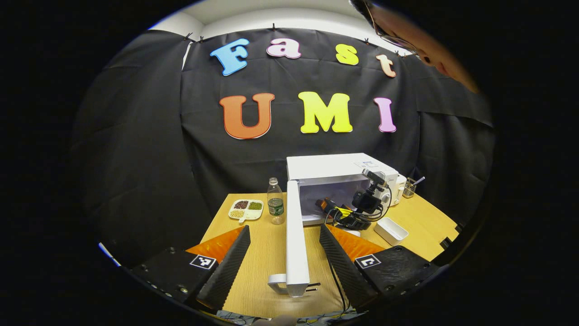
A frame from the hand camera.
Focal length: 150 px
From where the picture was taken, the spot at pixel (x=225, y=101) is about 66.4 cm away.
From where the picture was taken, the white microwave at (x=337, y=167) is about 47.1 cm away.
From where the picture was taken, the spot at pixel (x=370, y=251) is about 7.7 cm away.
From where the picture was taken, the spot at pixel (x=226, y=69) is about 60.4 cm away.
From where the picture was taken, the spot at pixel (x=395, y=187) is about 49.5 cm away.
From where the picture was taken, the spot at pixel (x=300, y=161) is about 55.6 cm away.
